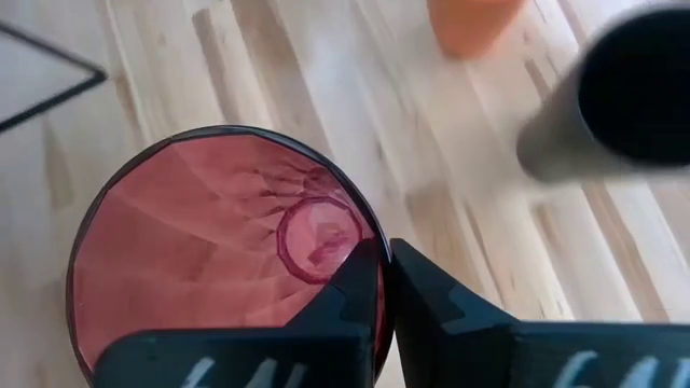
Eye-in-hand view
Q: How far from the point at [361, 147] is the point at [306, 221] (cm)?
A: 18.8 cm.
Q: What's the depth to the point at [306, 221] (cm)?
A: 13.0 cm.
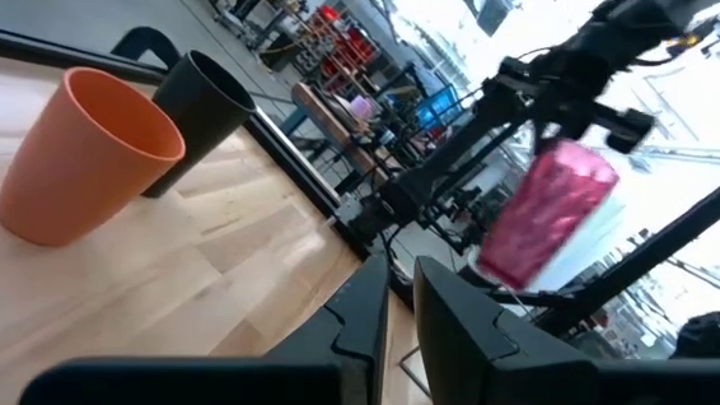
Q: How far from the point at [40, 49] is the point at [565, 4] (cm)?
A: 451.4 cm.
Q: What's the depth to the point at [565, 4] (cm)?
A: 388.5 cm.
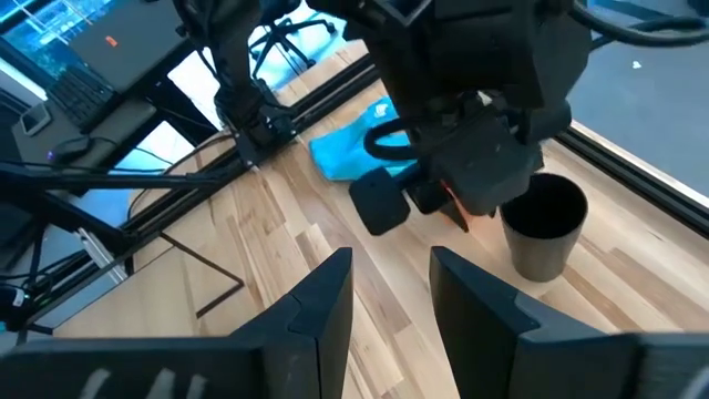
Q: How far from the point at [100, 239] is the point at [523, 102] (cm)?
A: 75.9 cm.
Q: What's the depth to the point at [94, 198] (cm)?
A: 74.1 cm.
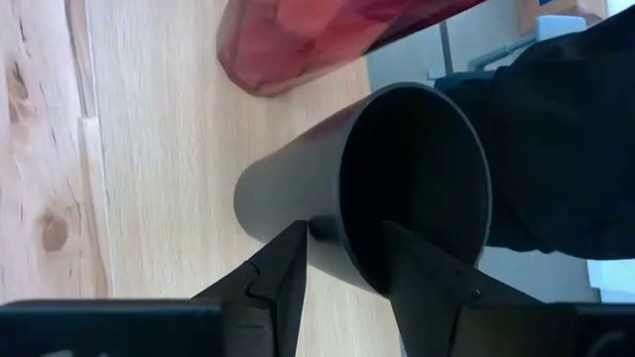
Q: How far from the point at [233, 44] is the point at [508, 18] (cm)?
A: 289.9 cm.
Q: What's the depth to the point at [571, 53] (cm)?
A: 60.4 cm.
